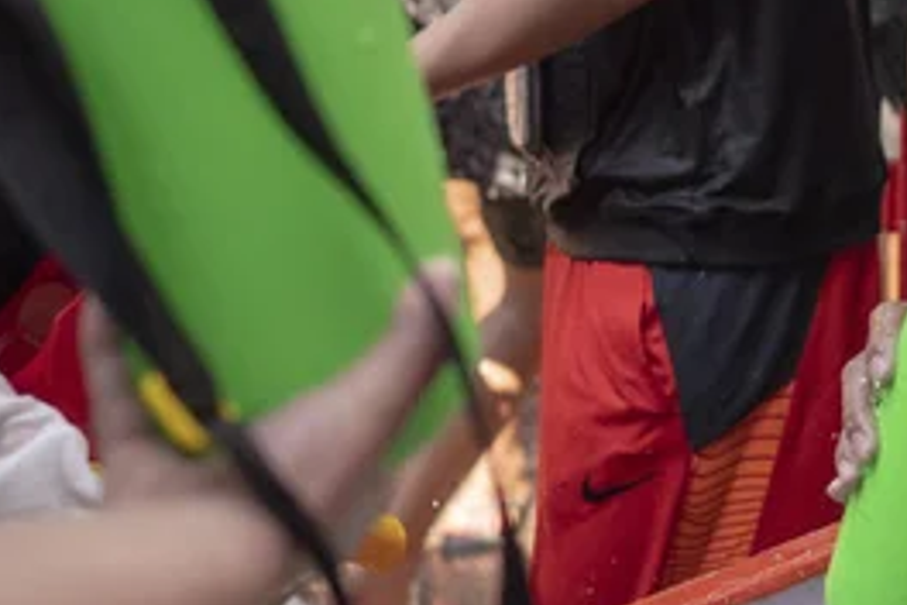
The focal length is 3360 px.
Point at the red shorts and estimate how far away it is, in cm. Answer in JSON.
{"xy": [654, 448], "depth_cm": 214.9}
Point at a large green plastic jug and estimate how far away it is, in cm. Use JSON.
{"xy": [245, 163], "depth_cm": 118.1}
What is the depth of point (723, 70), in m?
2.136
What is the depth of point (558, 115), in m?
2.165
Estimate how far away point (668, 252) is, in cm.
214.4
